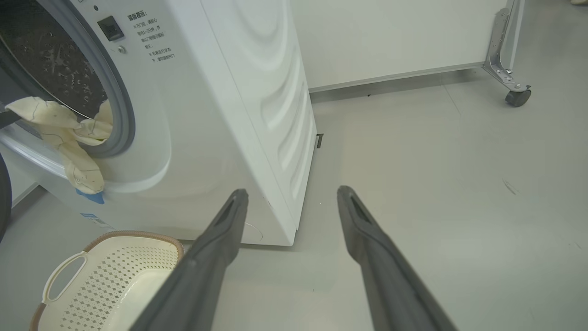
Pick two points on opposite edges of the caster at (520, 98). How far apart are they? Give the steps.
Real size ≈ 6.7 cm
Edge pixels: (505, 100), (529, 97)
Size in the image = √((529 − 505)² + (100 − 97)²) = 24 px
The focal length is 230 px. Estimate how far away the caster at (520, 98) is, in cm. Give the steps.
Depth = focal length × real size ÷ size in the image = 230 × 6.7 ÷ 24 = 64.2 cm
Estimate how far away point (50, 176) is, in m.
0.465
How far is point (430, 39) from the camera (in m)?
0.748
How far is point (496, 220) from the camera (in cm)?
45.0
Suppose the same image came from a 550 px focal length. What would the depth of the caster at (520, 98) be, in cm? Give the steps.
Depth = focal length × real size ÷ size in the image = 550 × 6.7 ÷ 24 = 153.5 cm
